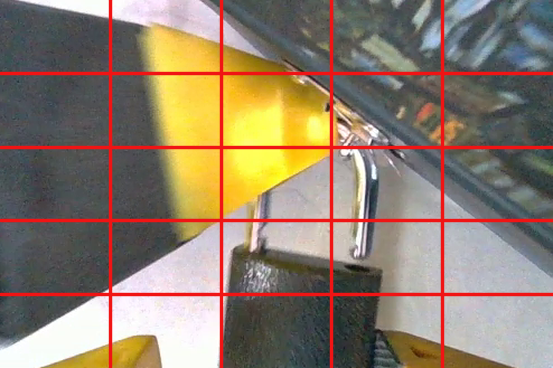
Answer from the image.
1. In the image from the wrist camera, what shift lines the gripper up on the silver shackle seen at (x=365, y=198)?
Right by 21 mm, then up by 32 mm.
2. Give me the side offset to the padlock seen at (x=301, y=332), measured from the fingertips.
Right by 8 mm.
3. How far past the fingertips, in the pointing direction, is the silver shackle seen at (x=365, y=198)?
13 mm.
